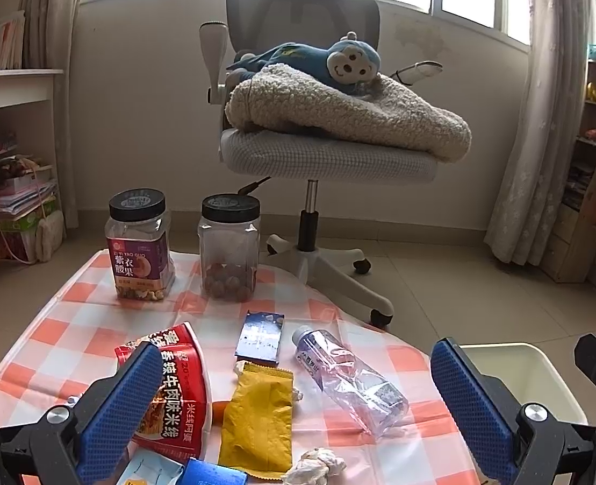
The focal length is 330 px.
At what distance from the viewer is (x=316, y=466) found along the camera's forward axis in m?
0.25

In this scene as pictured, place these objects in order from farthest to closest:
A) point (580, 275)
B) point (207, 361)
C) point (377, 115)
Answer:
point (580, 275) > point (377, 115) > point (207, 361)

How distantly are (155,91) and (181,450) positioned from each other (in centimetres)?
128.5

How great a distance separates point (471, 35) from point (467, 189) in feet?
2.47

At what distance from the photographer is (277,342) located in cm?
43.4

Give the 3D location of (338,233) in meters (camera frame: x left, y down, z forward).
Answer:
(-0.183, -0.039, 1.484)

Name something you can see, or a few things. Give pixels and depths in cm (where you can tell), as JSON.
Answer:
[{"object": "crushed clear bottle", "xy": [349, 380]}, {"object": "yellow wrapper", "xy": [258, 420], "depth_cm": 30.8}, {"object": "dark blue packet", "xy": [260, 336], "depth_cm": 43.9}, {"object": "red snack bag", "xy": [174, 393], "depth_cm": 26.6}, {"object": "crumpled tissue", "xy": [314, 471], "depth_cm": 24.3}, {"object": "office chair", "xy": [320, 154], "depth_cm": 57.8}]

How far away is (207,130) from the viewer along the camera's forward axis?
124.3 cm

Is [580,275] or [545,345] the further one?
[580,275]

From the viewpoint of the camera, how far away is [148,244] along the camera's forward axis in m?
0.47

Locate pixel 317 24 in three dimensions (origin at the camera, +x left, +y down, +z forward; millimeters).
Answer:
(-65, -732, 939)

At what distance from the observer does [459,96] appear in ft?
4.16

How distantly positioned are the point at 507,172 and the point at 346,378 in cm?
137.6

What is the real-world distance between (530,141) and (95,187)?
189.5cm

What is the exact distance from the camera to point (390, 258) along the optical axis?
1.35 metres

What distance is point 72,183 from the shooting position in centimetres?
117.5

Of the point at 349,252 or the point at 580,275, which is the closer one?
the point at 349,252

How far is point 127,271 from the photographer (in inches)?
19.04
